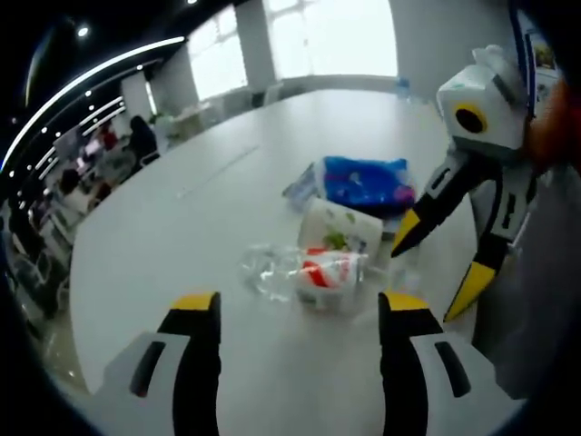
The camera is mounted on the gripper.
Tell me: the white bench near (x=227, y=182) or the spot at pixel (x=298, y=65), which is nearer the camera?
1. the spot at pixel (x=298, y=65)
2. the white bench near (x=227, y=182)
2

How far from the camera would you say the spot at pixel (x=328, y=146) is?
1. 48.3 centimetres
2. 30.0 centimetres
1

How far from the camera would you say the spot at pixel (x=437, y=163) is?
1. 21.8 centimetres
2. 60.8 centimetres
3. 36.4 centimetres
3

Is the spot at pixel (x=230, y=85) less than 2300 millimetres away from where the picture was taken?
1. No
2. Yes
1

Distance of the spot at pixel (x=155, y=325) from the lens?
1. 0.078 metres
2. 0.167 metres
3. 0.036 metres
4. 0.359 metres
2

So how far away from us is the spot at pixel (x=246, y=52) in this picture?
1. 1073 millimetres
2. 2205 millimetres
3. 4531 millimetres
2

